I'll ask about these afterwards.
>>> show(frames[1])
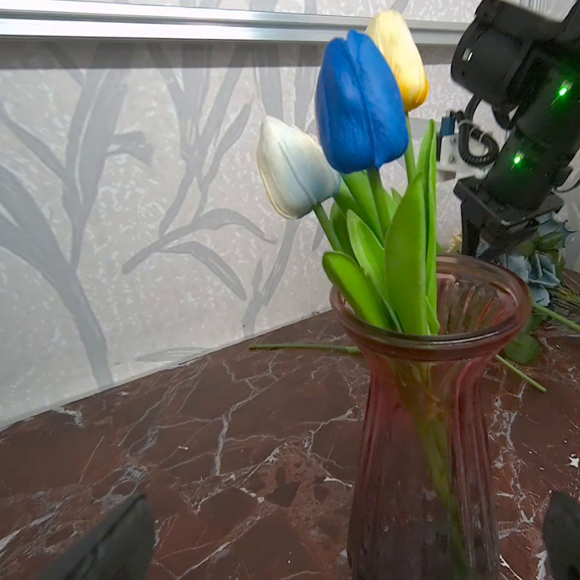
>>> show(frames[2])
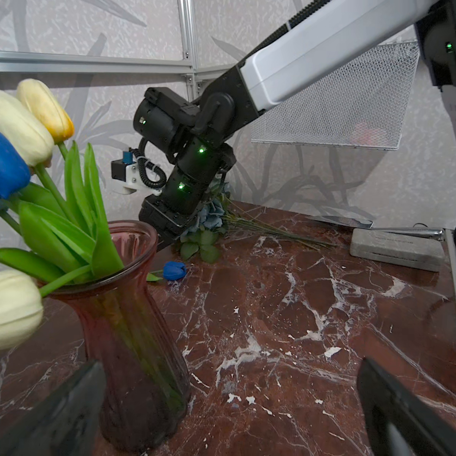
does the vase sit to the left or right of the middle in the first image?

right

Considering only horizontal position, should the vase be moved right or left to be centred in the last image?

right

